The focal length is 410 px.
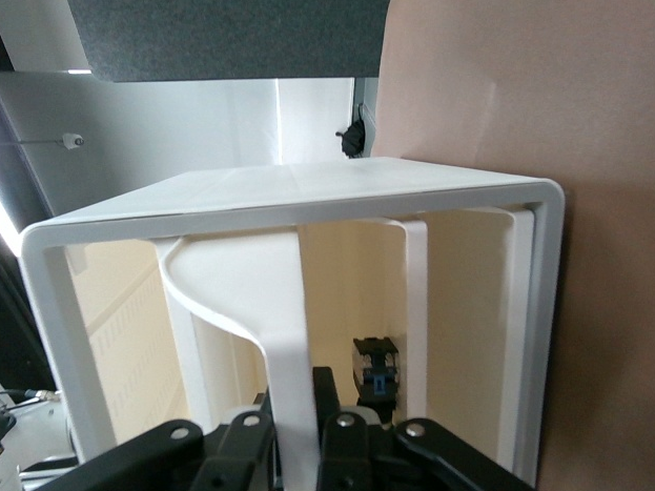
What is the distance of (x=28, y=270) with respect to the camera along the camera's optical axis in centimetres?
20.5

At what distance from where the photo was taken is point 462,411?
0.35 metres

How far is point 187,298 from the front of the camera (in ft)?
0.47

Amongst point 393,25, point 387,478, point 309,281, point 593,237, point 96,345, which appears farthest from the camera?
point 393,25

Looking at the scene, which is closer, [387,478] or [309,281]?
[387,478]

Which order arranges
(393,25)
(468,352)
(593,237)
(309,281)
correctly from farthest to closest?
(393,25)
(309,281)
(468,352)
(593,237)

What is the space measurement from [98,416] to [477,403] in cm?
26.9

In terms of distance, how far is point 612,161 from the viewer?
20.5 cm

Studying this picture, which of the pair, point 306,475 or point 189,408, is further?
point 189,408

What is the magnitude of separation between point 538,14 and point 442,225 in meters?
0.15

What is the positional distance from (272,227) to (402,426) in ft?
0.43

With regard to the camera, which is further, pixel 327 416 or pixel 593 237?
pixel 593 237

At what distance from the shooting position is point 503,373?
279mm

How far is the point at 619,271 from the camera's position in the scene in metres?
0.20

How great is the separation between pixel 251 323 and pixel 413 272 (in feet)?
0.41

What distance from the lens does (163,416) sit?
346 millimetres

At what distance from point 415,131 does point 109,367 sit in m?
0.40

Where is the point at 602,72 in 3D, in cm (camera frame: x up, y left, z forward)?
(8.9, -14.1, 20.8)

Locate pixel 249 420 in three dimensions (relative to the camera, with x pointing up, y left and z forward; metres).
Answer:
(-0.051, 0.023, 0.118)

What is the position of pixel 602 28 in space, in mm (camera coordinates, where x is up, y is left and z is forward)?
(110, -140, 207)

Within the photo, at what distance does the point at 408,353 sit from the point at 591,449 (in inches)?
4.52

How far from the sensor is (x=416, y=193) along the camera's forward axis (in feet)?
0.70

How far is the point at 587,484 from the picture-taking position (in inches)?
9.23
